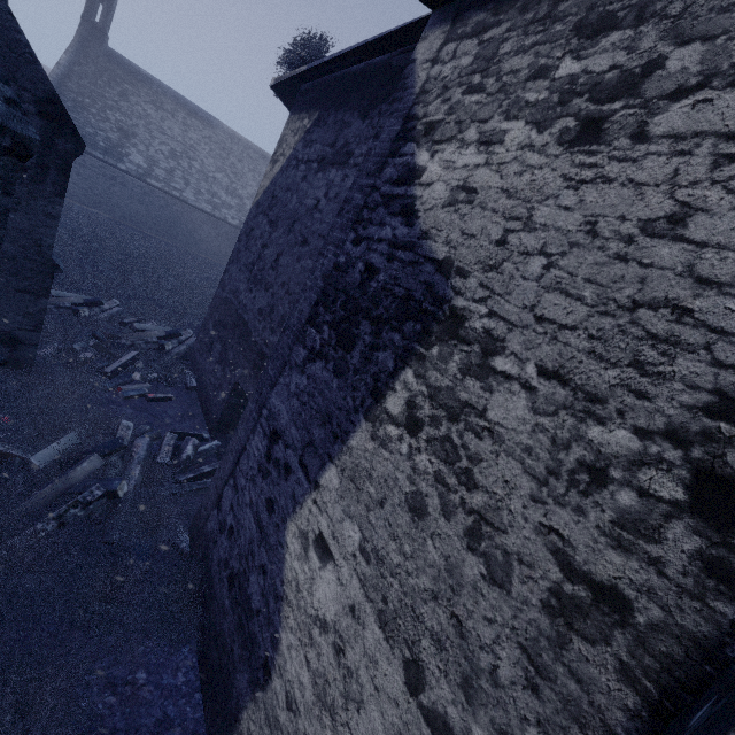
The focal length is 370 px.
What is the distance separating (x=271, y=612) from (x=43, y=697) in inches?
74.1

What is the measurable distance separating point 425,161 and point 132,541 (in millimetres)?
5285

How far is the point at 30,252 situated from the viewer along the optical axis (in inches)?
211

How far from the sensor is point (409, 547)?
7.33 ft

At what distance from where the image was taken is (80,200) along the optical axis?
21891mm

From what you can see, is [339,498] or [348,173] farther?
[348,173]

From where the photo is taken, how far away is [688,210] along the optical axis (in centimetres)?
158

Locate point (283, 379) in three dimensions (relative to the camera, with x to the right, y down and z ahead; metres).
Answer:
(-0.93, 0.13, 4.06)

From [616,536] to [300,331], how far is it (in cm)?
328

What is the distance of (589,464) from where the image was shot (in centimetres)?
162

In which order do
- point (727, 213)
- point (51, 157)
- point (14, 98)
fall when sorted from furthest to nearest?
1. point (51, 157)
2. point (14, 98)
3. point (727, 213)

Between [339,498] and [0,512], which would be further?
[0,512]

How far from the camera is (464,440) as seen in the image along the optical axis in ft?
6.98

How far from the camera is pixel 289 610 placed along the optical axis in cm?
295

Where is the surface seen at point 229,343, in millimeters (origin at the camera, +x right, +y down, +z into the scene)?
(-2955, -503, 7848)

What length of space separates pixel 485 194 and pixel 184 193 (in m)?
27.4

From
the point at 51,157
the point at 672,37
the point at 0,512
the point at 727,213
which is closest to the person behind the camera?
the point at 727,213

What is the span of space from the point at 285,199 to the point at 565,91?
20.1 ft

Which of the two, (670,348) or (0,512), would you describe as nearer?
(670,348)

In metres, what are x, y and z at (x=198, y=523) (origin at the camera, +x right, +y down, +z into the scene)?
(-2.25, 2.07, 4.88)

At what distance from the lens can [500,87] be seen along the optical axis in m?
2.64

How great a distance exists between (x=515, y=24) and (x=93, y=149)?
27000 mm

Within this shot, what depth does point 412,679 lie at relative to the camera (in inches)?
78.7
